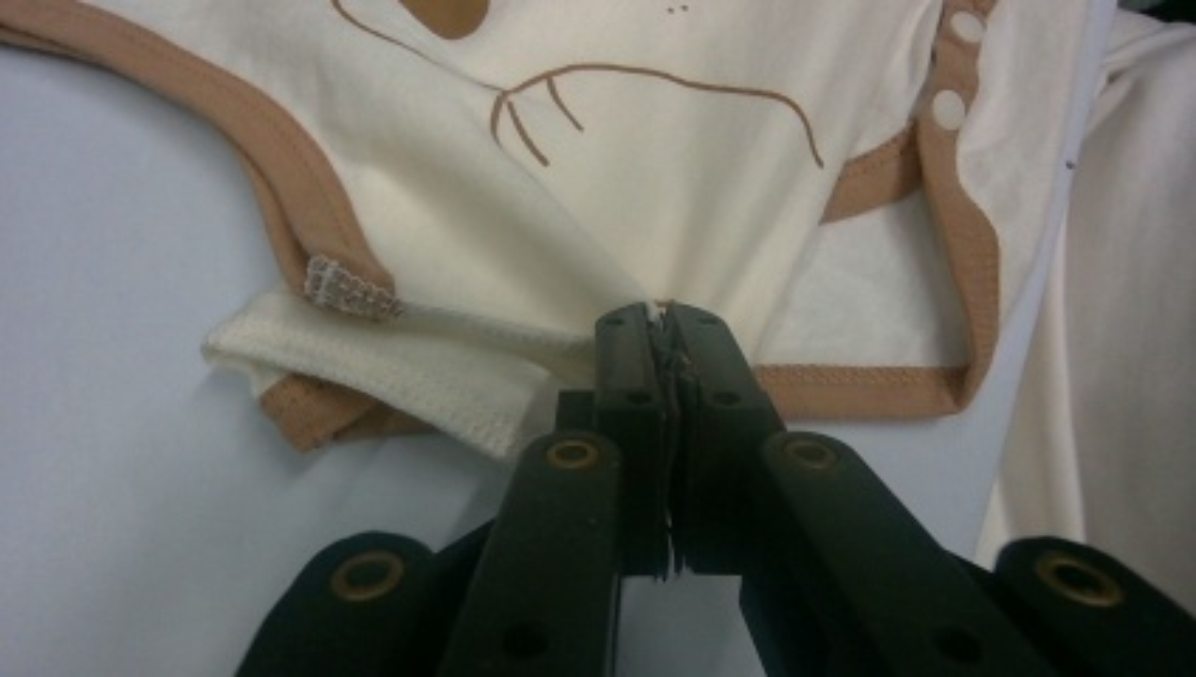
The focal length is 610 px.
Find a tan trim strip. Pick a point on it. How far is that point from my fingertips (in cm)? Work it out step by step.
Where the fingertips would meet: at (650, 379), depth ≈ 11.4 cm
Tan trim strip: at (881, 176), depth ≈ 13.2 cm
Forward = object depth − fingertip depth = 13.2 − 11.4 = 1.8 cm
Right of the fingertips ≈ 5.2 cm
Down from the fingertips ≈ -4.3 cm
Distance = √(forward² + right² + down²) = √(1.8² + 5.2² + (-4.3)²) = 7.0 cm
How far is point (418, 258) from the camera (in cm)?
10.1
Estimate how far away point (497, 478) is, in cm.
9.3
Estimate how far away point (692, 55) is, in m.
0.138
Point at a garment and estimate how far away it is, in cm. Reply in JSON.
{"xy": [528, 165], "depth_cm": 12.2}
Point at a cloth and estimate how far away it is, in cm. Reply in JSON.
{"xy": [1098, 469], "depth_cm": 14.0}
